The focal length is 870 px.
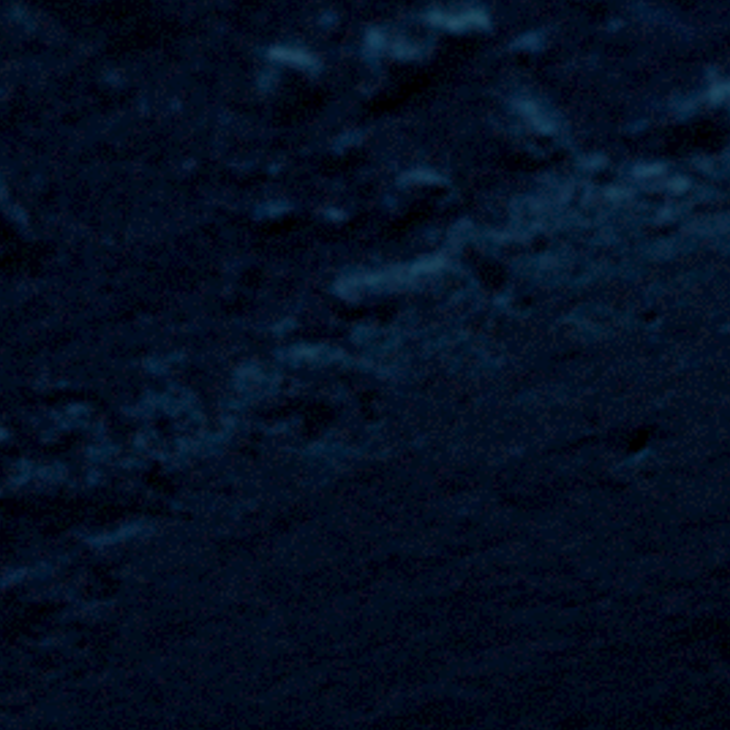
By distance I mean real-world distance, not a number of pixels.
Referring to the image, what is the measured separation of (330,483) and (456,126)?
7.1 inches

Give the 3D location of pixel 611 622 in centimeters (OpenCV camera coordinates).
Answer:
(13, 13, 45)

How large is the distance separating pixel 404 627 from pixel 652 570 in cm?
13

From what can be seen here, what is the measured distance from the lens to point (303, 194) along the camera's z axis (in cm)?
33

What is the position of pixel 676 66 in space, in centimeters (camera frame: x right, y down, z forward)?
(11, -11, 29)

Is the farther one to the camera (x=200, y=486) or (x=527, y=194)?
(x=200, y=486)

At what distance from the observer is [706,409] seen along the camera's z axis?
1.22 feet

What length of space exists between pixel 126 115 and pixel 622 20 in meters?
0.18

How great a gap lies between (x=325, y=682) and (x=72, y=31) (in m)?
0.34

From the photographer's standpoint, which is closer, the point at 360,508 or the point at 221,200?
the point at 221,200

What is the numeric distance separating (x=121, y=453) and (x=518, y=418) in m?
0.17

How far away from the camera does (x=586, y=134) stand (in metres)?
0.31

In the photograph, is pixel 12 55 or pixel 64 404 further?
pixel 64 404

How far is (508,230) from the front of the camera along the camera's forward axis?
33cm

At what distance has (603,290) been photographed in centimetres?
34

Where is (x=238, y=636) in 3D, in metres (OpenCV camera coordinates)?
(-0.06, 0.13, 0.48)

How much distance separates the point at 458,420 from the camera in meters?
0.39

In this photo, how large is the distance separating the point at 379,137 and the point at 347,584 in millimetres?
229

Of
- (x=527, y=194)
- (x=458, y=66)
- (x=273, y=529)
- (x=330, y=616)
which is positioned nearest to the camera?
(x=458, y=66)

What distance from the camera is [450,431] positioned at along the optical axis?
1.29ft

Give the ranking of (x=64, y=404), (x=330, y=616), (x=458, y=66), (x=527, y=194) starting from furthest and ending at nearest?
(x=330, y=616)
(x=64, y=404)
(x=527, y=194)
(x=458, y=66)

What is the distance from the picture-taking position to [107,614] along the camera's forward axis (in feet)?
1.56

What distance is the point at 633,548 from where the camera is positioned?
0.42 m
